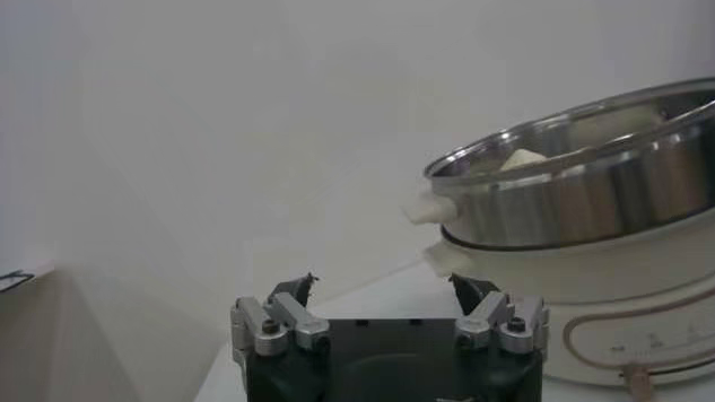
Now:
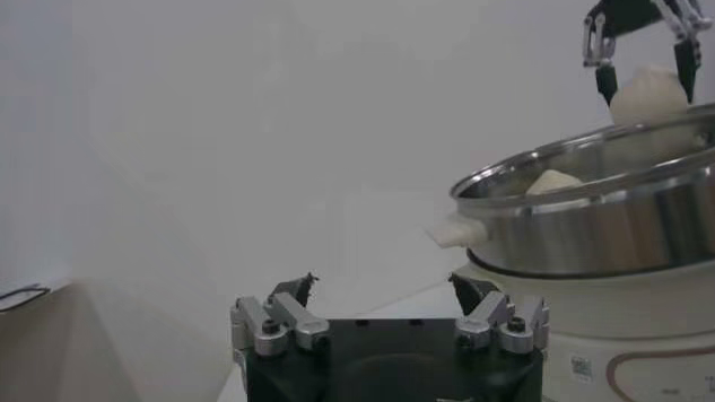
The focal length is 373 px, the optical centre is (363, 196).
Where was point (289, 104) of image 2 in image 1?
[270, 87]
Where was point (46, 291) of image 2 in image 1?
[30, 277]
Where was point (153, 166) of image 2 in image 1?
[134, 151]
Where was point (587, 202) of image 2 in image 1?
[550, 177]
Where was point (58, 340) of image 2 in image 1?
[44, 325]
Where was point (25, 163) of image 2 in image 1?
[0, 149]
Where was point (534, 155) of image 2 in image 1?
[505, 136]
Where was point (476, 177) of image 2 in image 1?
[450, 158]
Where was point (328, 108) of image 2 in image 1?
[309, 91]
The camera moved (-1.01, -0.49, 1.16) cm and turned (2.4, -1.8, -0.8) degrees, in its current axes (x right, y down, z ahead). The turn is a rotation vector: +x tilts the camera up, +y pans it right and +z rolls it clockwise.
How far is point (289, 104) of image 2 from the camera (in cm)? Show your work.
Same point in image 1: (270, 87)
Lens distortion: small
With the camera's turn undone = (270, 87) rotated by (-2.4, 1.8, 0.8) degrees = (285, 103)
Parallax in x = 285 − 289 = -4 px, too small to triangulate
Depth by eye ≈ 64.9 cm
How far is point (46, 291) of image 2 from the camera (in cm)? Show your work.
Same point in image 1: (30, 277)
Lens distortion: small
With the camera's turn undone = (30, 277) rotated by (-2.4, 1.8, 0.8) degrees = (46, 287)
Parallax in y = 287 − 291 = -4 px, too small to triangulate
Depth by eye ≈ 56.8 cm
